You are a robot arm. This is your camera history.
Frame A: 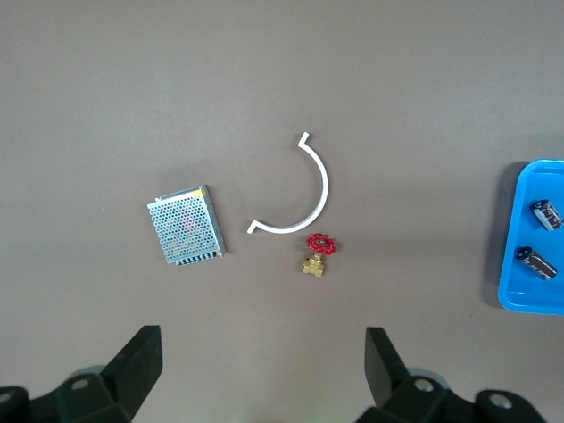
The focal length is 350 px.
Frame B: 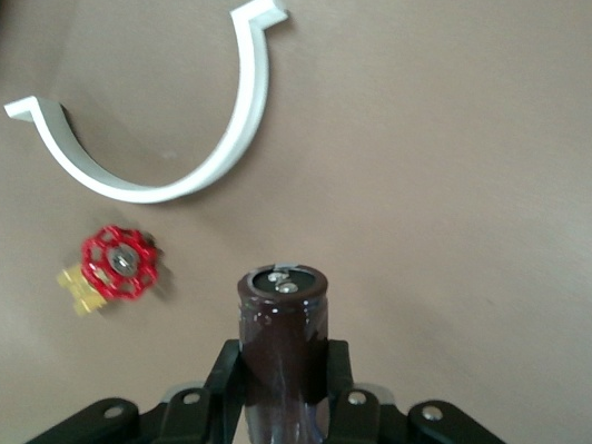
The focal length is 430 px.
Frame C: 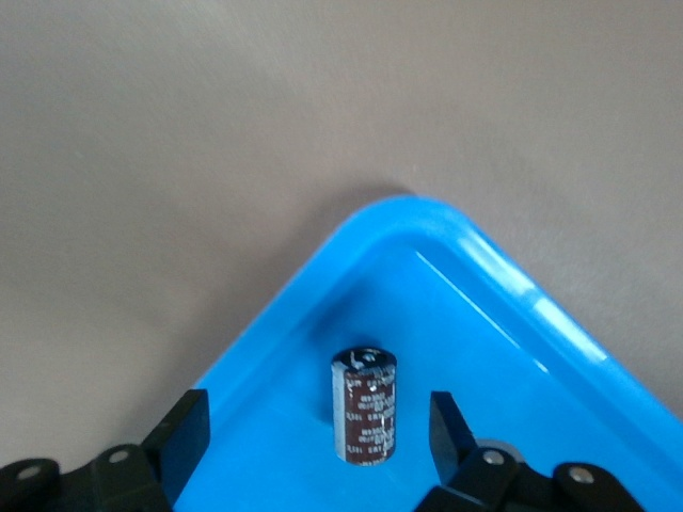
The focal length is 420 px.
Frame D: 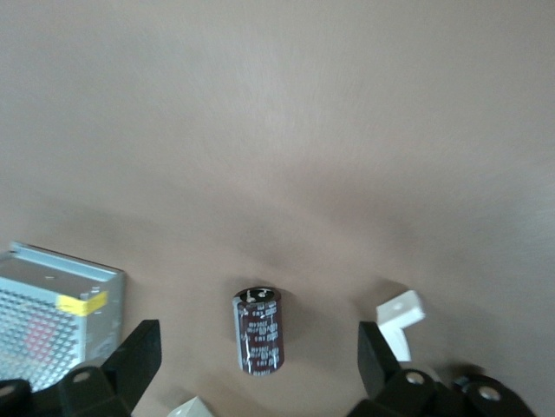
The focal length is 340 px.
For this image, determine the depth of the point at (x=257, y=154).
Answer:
It's roughly 20.5 cm from the lens.
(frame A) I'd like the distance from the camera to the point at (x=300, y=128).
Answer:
Maybe 59.1 cm.
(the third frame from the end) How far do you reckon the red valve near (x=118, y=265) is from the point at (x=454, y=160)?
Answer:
22.1 cm or so.
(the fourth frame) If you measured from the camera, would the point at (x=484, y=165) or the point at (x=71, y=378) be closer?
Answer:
I'd say the point at (x=71, y=378).
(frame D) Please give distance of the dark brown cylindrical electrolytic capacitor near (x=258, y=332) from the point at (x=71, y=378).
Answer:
11.2 cm or so.
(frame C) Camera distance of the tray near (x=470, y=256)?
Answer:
That's 16.4 cm.
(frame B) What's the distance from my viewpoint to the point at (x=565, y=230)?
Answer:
Estimated at 24.3 cm.
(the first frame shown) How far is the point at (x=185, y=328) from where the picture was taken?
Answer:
I'd say 66.8 cm.
